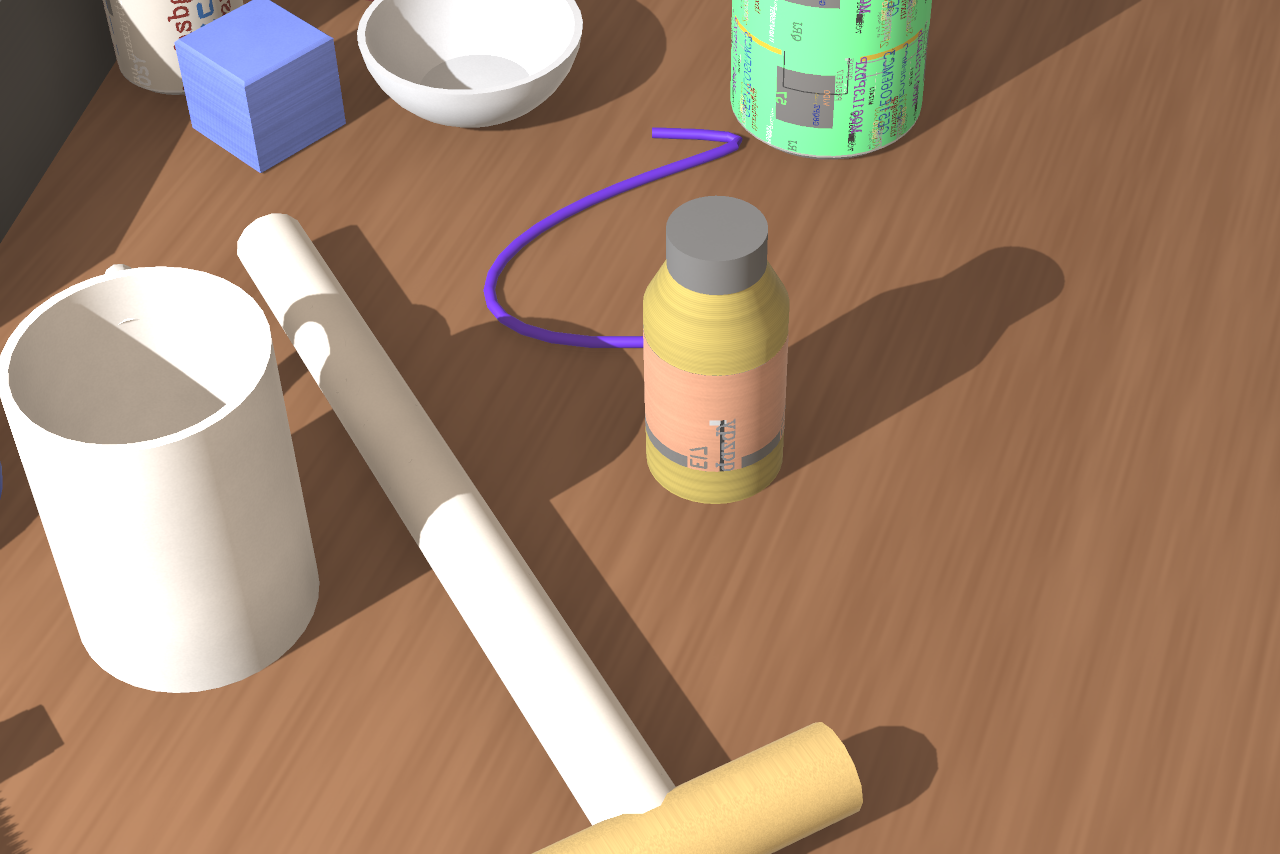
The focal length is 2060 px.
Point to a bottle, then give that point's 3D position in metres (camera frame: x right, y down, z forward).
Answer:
(715,355), at (0.022, -0.021, 0.610)

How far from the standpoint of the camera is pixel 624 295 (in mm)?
727

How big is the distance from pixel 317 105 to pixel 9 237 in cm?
12.4

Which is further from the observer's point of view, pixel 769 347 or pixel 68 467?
pixel 769 347

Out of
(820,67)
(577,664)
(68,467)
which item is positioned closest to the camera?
(68,467)

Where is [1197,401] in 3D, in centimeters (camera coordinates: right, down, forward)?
(18.5, -0.8, 68.4)

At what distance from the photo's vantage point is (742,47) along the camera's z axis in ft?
2.51

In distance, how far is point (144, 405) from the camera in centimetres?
61.8

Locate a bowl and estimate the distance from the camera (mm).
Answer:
(470, 55), 825 mm

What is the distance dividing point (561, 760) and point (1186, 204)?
0.34 metres

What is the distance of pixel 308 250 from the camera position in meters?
0.71

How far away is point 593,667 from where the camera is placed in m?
0.58

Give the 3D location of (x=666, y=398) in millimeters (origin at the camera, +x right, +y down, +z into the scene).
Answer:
(8, -9, 631)

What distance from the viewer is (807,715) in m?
0.60

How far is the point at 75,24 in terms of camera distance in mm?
793

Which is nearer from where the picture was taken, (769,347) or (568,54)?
(769,347)

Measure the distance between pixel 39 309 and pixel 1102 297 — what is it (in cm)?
36.1

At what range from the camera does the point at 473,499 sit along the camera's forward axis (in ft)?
2.06

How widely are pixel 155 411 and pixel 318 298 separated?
88 mm
